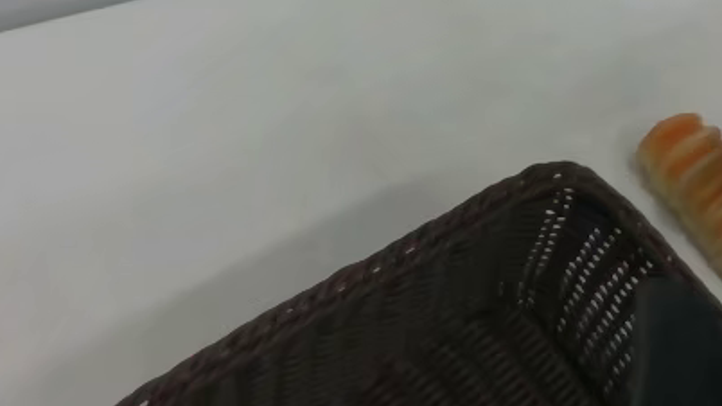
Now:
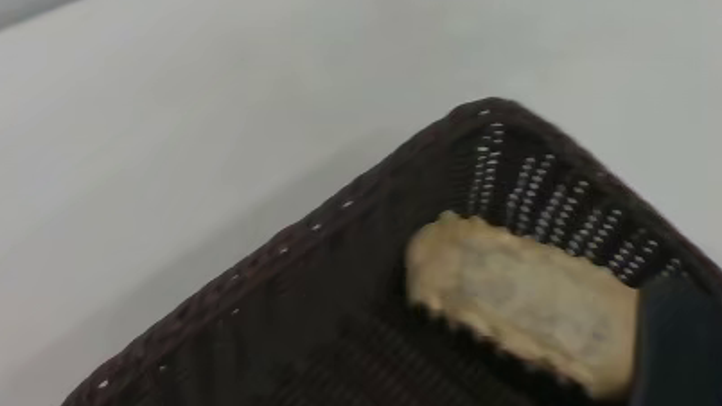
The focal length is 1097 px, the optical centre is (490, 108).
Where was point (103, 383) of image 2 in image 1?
[143, 404]
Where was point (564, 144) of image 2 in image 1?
[636, 221]
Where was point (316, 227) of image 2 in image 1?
[377, 270]
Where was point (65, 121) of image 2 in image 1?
[127, 117]
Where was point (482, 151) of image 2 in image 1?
[548, 214]
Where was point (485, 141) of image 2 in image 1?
[554, 204]
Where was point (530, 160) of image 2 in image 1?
[596, 231]
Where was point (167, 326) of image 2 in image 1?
[216, 352]
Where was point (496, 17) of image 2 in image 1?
[568, 74]
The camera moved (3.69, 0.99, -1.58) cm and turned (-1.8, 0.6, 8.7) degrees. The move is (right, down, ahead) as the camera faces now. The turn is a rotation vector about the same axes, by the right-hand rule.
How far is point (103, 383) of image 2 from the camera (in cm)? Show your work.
In image 1: (143, 404)
Lens distortion: small
Corrected for the turn = (143, 404) rotated by (1.8, -0.6, -8.7) degrees = (179, 418)
Shift in x = 179 - 103 = 76 px
Pixels from centre = 179 - 490 = -311 px
Depth = (focal length * move right - pixels from centre * move ahead) / shift = (1097 * 3.69 - (-311) * (-1.58)) / 76 = (4047.93 - 491.38) / 76 = 3556.55 / 76 = 46.8 cm
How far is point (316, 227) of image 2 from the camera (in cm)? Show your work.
In image 1: (377, 270)
Lens distortion: small
Corrected for the turn = (377, 270) rotated by (1.8, -0.6, -8.7) degrees = (389, 251)
Shift in x = 389 - 316 = 73 px
Pixels from centre = 389 - 490 = -101 px
Depth = (focal length * move right - pixels from centre * move ahead) / shift = (1097 * 3.69 - (-101) * (-1.58)) / 73 = (4047.93 - 159.58) / 73 = 3888.35 / 73 = 53.3 cm
